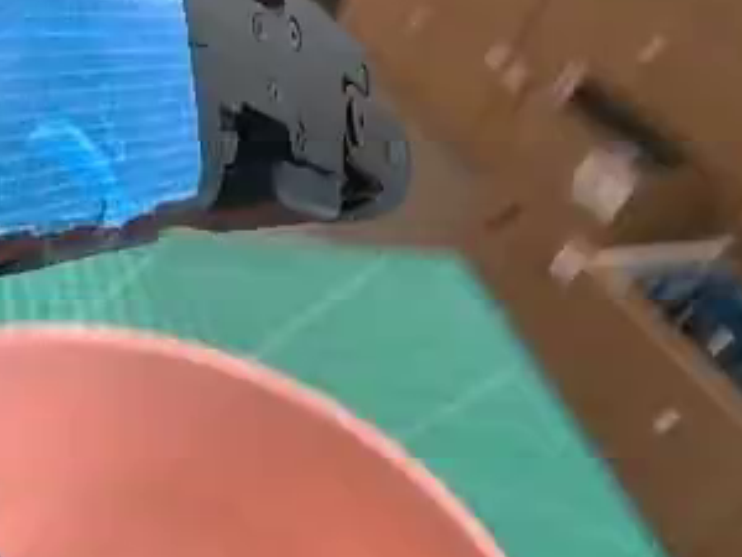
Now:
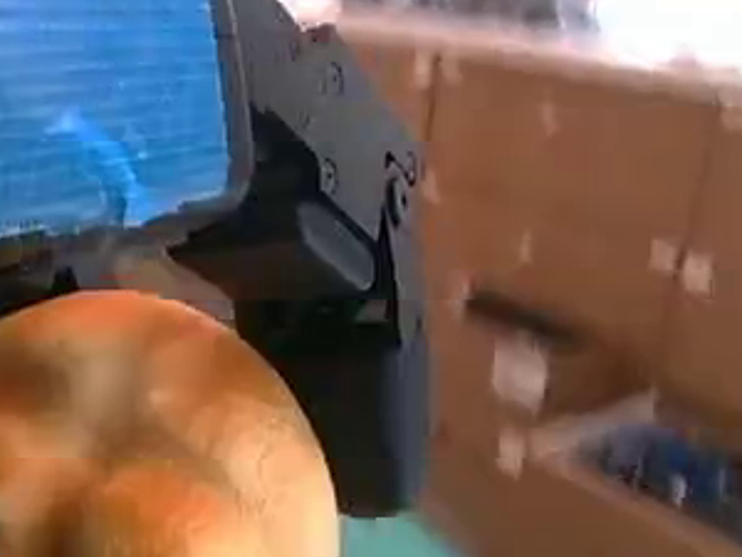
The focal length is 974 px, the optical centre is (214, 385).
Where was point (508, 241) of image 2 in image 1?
[638, 37]
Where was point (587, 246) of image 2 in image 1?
[719, 65]
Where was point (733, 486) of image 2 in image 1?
out of view
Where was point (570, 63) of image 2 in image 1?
out of view
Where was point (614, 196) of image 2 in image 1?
out of view
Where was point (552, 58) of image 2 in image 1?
out of view
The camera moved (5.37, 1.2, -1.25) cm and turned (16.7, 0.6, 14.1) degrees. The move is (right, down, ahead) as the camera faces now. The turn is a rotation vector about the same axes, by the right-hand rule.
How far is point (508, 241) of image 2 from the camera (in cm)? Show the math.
Same point in image 1: (638, 37)
Lens distortion: small
Without the rotation = (638, 37) rotated by (-16.7, -0.6, -14.1) degrees = (540, 250)
Disparity in x = 540 - 508 = 32 px
Pixels from centre = 540 - 214 = 326 px
Depth = (focal length · move right - pixels from centre · move ahead) / disparity = (974 · 5.37 - 326 · (-1.25)) / 32 = (5230.38 - (-407.5)) / 32 = 5637.88 / 32 = 176.2 cm
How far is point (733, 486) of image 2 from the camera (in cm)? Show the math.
Same point in image 1: out of view, so can't triangulate
Depth ≈ 140.3 cm
